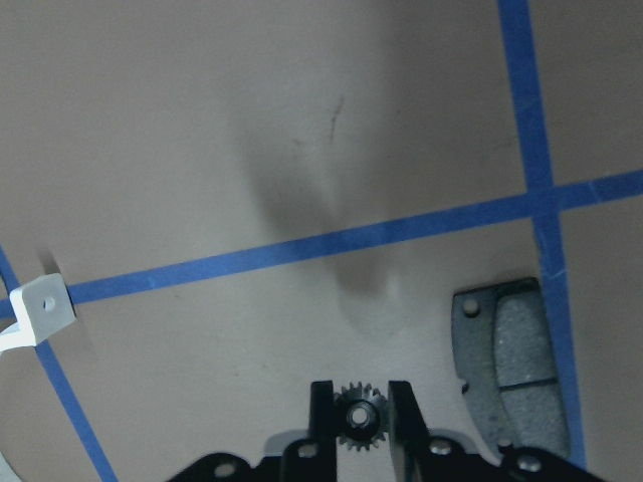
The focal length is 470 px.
The depth of point <196, 112> is 184 mm.
In camera coordinates, point <141, 269> has a depth of 211 mm.
From the lens, point <268, 333> is about 214 mm away.
Seen from the camera, point <78, 291> lies at a depth of 218 mm.
Point <625, 170> sits 174 mm from the camera.
